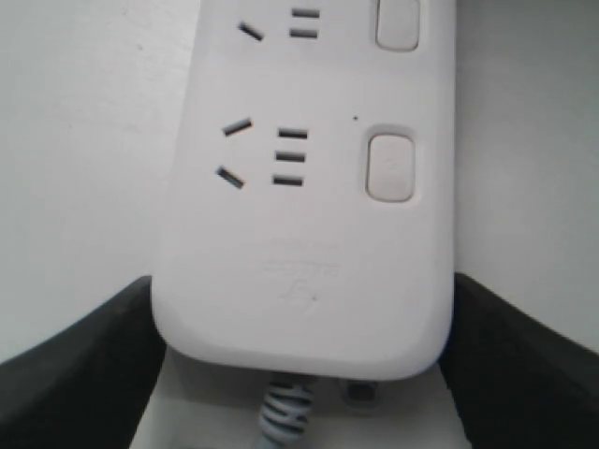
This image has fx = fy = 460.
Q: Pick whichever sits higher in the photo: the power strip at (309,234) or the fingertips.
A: The power strip at (309,234).
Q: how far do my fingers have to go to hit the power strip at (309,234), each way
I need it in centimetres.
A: 0.1 centimetres to the right, then 2.6 centimetres up, then 0.1 centimetres forward.
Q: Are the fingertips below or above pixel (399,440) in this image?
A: Above.
